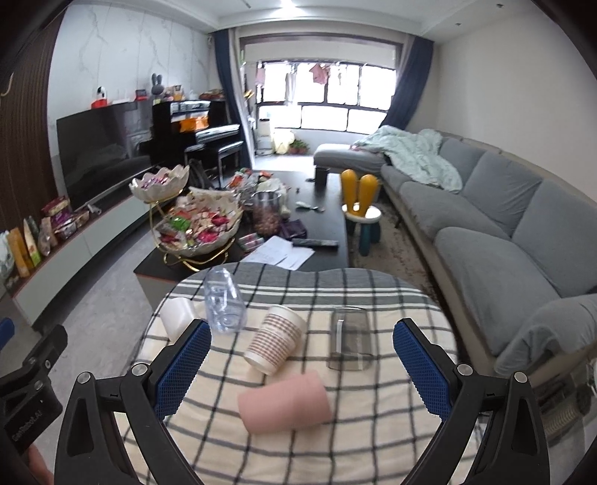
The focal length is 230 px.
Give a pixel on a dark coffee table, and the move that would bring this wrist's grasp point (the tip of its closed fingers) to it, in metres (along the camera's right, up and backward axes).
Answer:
(328, 224), offset (0.106, 0.167, -0.778)

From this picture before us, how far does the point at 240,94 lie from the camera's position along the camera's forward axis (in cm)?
260.7

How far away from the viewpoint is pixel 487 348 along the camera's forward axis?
53.6 centimetres

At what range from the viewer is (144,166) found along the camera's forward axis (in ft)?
5.716

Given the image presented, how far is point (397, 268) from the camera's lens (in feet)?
4.392

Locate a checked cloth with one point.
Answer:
[373,418]

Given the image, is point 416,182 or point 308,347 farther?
point 416,182

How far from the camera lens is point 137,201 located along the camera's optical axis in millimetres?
1418

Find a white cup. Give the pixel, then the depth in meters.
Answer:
(178, 316), 0.316 meters

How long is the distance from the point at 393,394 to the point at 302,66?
4.652 m

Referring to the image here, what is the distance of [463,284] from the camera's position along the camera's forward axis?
72.7 cm

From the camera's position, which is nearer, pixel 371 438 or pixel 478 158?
pixel 371 438

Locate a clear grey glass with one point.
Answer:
(350, 343)

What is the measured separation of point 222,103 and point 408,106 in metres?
2.612

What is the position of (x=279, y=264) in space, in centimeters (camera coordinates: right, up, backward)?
(-6.4, -2.3, -66.4)

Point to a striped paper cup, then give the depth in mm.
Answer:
[274,343], 303 mm

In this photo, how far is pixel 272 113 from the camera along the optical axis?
3.942 meters

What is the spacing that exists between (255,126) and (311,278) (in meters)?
4.496

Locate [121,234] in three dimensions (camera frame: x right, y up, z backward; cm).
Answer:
(-132.4, 16.8, -130.8)

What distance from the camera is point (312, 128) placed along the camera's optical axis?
4100 millimetres

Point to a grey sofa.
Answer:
(503,224)

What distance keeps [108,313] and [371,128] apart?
4.897 m

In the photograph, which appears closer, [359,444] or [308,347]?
[359,444]
